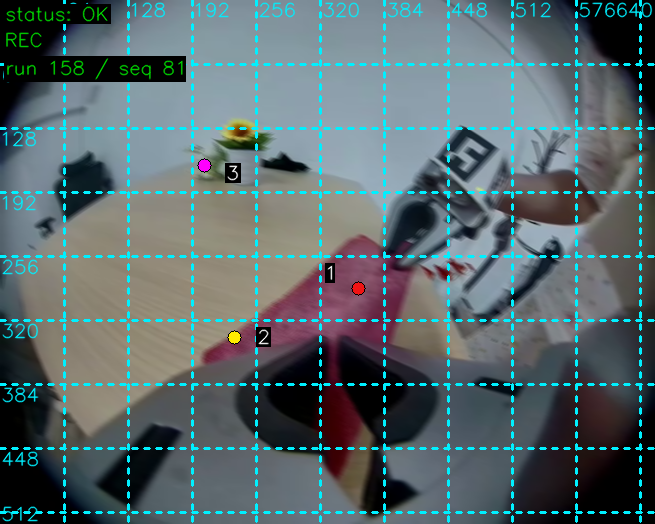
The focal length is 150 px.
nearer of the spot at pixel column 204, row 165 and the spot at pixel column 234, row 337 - The spot at pixel column 234, row 337
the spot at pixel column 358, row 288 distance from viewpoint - 16.0 cm
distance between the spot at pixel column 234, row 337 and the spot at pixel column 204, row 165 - 51.9 cm
